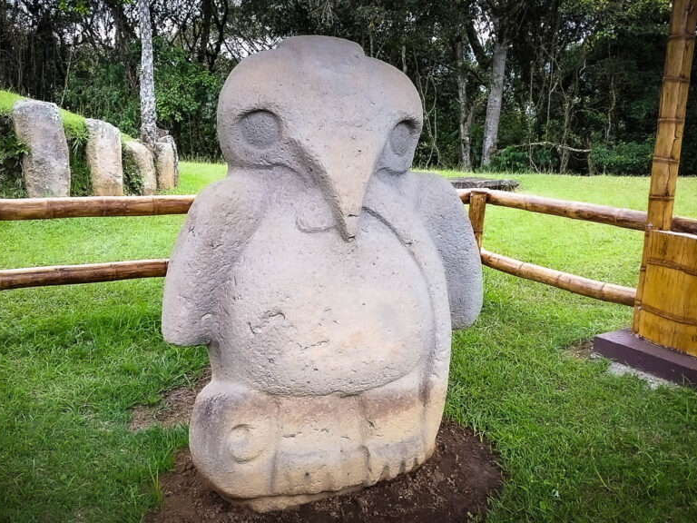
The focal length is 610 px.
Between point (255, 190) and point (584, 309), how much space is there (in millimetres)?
3637

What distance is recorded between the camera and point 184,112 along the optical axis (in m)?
12.8

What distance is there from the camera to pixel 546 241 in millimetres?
6744

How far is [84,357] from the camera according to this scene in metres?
3.68

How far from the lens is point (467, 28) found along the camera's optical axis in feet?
43.1

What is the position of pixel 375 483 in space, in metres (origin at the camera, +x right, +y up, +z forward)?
(0.10, -0.83, 2.30)

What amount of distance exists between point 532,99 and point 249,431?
14.2 metres

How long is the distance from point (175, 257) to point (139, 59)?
12.6 meters

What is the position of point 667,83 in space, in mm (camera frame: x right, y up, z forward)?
(1817, 1019, 3622)

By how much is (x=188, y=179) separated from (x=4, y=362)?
5.76 metres

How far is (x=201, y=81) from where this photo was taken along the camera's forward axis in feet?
41.8

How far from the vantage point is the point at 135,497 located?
234cm

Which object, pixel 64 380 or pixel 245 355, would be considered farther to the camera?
pixel 64 380

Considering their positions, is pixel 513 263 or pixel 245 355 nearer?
pixel 245 355

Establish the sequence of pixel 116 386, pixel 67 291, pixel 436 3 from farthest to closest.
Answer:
pixel 436 3 > pixel 67 291 > pixel 116 386

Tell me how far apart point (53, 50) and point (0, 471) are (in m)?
13.2

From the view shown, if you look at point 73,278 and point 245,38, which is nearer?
point 73,278

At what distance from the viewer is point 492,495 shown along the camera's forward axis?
8.18 ft

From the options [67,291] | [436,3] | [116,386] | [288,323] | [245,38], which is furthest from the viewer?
[245,38]

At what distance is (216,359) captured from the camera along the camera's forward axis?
2095mm

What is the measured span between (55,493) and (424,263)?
1.71 m

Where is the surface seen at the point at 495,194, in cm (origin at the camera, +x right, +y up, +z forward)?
(116, 53, 494)

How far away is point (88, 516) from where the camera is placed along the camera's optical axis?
7.49 feet
